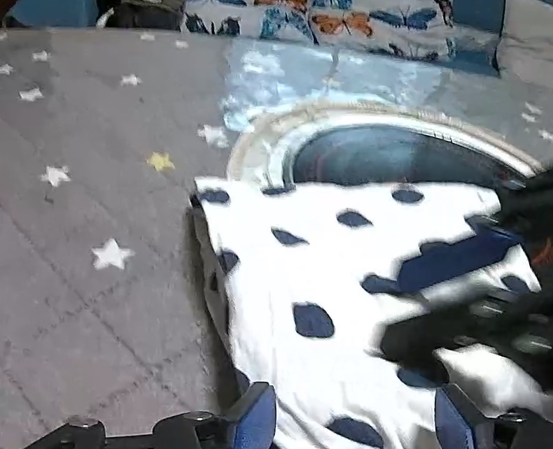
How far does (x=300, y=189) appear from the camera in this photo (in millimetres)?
314

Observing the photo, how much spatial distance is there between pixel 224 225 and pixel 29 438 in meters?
0.135

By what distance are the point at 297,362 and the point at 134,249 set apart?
14.0cm

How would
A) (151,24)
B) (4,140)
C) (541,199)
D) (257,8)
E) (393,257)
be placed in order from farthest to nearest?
(257,8)
(151,24)
(4,140)
(393,257)
(541,199)

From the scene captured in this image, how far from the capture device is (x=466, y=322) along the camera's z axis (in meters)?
0.170

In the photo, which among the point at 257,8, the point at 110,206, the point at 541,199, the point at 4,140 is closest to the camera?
the point at 541,199

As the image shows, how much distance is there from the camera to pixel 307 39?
1.737m

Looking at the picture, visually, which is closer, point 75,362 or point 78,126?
point 75,362

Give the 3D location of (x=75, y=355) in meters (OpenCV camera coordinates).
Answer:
(-0.094, 0.058, 0.221)

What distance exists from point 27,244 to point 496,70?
2.093 metres

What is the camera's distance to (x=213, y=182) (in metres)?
0.300

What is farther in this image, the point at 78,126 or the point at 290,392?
the point at 78,126

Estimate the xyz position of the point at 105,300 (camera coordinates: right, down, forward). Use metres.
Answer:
(-0.087, 0.036, 0.251)

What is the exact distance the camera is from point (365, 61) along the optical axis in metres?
0.631

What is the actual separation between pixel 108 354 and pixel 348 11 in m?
1.872

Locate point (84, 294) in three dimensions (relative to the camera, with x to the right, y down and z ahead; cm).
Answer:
(-9.9, 3.4, 25.3)

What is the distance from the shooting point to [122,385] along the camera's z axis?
0.695ft

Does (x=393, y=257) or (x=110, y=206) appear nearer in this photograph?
(x=393, y=257)

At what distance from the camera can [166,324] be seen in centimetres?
24.3

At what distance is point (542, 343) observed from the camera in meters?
0.137

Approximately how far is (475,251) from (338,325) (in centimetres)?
6.6

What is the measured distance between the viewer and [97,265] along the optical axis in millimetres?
272

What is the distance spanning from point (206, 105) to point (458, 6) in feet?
6.199
